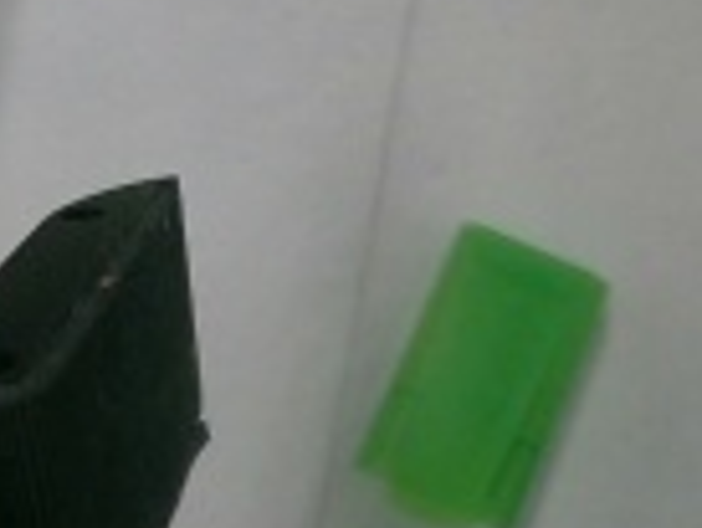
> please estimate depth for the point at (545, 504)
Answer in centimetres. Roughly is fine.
16 centimetres.
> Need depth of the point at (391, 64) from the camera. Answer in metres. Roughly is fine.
0.18 metres.
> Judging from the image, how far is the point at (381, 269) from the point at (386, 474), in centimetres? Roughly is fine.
4 centimetres.
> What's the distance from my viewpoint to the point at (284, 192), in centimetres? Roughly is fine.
18 centimetres.
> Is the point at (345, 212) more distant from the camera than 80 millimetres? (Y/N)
Y.
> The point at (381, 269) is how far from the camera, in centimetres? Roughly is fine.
17 centimetres.
